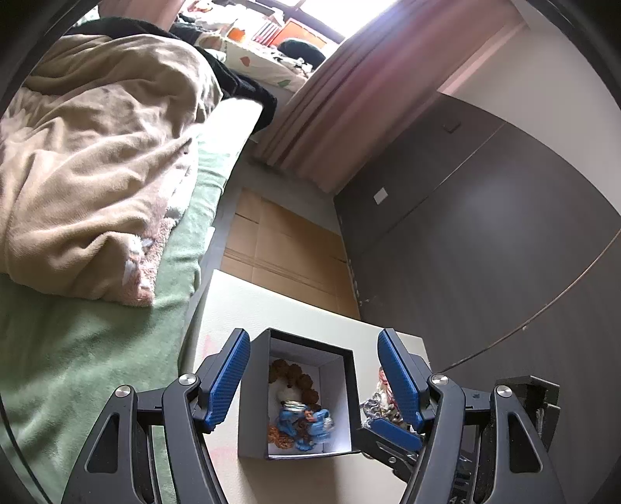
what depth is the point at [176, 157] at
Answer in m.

around 0.309 m

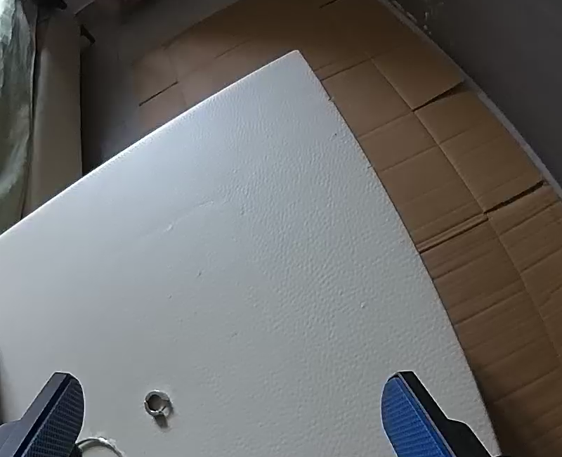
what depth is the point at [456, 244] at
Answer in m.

around 0.629 m

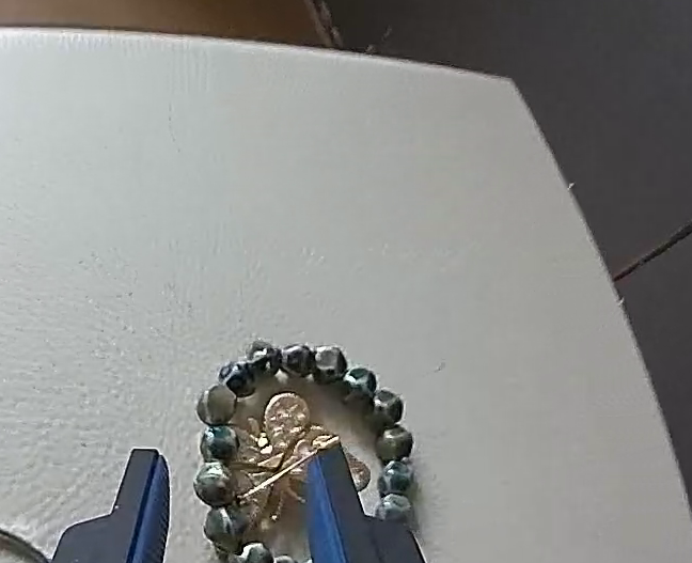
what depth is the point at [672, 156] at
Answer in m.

around 0.562 m

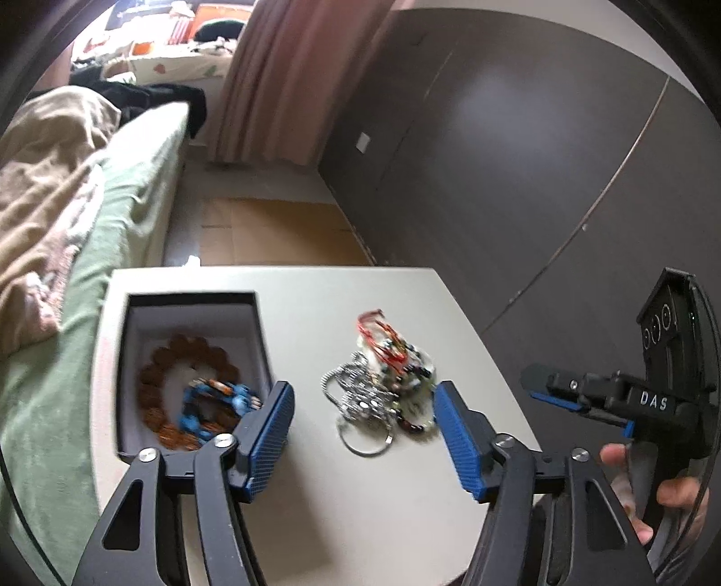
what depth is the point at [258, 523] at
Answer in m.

around 0.139 m

